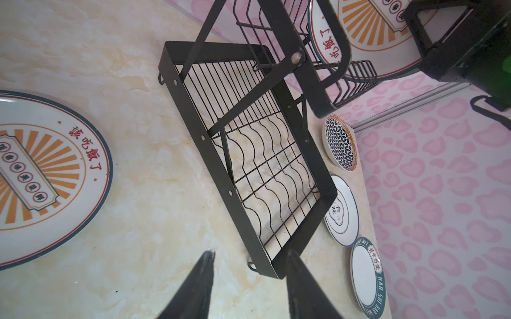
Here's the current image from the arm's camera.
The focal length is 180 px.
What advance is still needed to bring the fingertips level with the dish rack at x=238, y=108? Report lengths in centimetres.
About 16.6 centimetres.
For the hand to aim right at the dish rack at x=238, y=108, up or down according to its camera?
Up.
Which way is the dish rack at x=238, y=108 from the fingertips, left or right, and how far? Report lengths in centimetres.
Left 1.4 centimetres.
